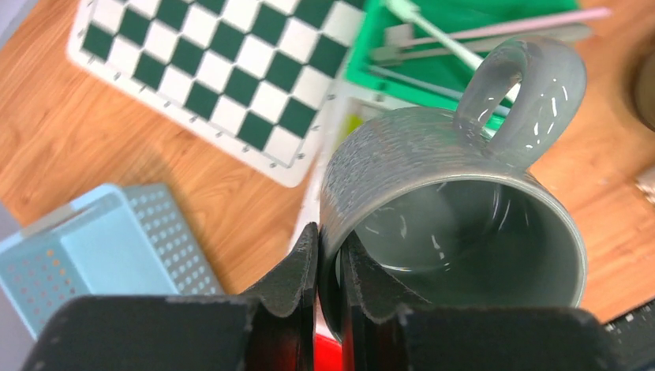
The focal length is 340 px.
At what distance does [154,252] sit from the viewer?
0.357 metres

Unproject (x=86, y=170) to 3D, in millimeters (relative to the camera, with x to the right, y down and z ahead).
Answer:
(-317, -19, 451)

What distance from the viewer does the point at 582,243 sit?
0.107 m

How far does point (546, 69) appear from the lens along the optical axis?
98 millimetres

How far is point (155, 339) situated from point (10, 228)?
0.639 m

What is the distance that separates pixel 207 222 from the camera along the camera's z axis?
0.433 m

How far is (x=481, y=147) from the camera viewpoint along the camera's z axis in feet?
0.374

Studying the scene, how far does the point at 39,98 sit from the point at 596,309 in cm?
71.9

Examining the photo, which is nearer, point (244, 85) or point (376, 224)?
point (376, 224)

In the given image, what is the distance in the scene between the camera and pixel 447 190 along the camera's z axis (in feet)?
0.541

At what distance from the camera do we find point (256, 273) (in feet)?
1.422

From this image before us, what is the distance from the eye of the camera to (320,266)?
9.4cm

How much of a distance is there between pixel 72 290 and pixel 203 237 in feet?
0.657

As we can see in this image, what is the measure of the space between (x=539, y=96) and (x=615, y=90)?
1.063ft

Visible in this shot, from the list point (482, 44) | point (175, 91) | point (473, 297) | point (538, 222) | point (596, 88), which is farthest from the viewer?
point (175, 91)

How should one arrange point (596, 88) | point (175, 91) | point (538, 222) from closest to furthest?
point (538, 222), point (596, 88), point (175, 91)

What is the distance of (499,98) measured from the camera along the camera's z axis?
0.124 meters

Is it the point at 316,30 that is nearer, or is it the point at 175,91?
the point at 316,30

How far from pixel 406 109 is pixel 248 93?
0.279m

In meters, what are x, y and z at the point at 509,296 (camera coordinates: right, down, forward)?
(0.078, 0.048, 0.143)

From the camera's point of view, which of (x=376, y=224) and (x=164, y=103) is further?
(x=164, y=103)

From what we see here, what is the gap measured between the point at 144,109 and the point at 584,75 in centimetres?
44.4

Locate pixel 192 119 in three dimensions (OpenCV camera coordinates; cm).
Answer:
(-16.0, -7.9, 41.0)
